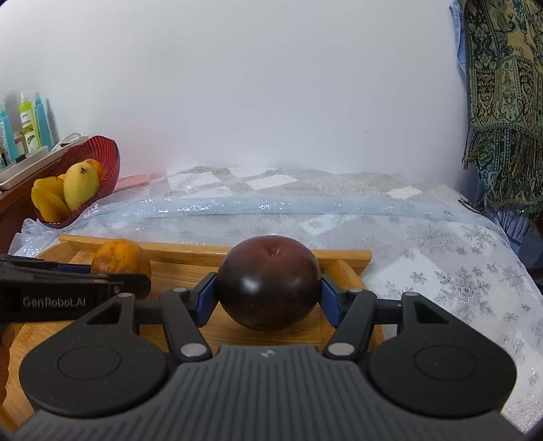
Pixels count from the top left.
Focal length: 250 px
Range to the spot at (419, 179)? 17.5 inches
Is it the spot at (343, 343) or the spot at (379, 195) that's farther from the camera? the spot at (379, 195)
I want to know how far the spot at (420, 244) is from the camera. 9.8 inches
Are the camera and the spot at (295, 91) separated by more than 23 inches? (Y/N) N
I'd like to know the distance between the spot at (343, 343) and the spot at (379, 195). 13.5 inches
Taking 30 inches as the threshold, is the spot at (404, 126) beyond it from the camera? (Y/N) N
